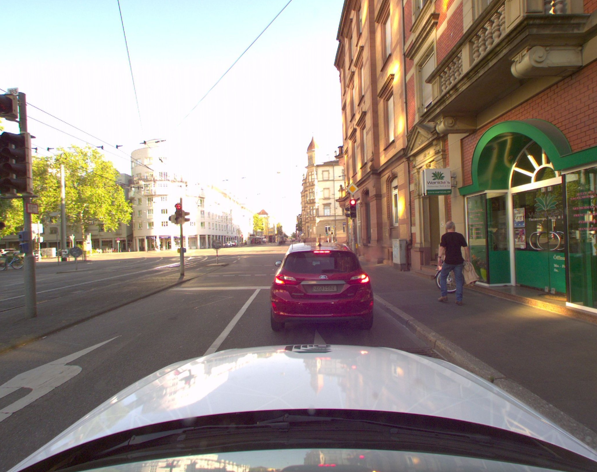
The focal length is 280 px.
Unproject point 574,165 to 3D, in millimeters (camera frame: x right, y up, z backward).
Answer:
(4414, 1110, -4420)

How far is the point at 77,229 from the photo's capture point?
7055cm

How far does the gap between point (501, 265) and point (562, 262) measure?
3.64 feet

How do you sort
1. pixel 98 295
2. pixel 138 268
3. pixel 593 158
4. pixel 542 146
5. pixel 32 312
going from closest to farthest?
pixel 593 158 → pixel 542 146 → pixel 32 312 → pixel 98 295 → pixel 138 268

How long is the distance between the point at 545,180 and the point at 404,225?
605 centimetres

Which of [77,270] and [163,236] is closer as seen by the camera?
[77,270]

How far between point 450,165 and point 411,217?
331cm

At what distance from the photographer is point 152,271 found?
14.3 meters

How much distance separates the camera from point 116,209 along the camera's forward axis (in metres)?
59.4

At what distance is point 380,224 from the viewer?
47.6 ft

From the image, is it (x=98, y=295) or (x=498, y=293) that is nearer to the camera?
(x=498, y=293)

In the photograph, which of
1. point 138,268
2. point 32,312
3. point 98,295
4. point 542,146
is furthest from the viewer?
point 138,268

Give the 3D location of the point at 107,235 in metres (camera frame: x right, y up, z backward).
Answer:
(-47.19, 0.03, -70.09)

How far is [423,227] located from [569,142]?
5.62 meters

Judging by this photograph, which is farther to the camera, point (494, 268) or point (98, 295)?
point (98, 295)

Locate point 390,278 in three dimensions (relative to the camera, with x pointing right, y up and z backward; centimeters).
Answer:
(315, -143, -955)

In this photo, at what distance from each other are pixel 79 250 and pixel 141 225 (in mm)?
52047

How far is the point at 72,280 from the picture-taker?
1186cm

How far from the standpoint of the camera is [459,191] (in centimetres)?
727

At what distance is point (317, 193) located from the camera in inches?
2478

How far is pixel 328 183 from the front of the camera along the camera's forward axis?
62.7m

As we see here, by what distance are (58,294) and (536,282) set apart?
12414 mm

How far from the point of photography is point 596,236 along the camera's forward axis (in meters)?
4.36
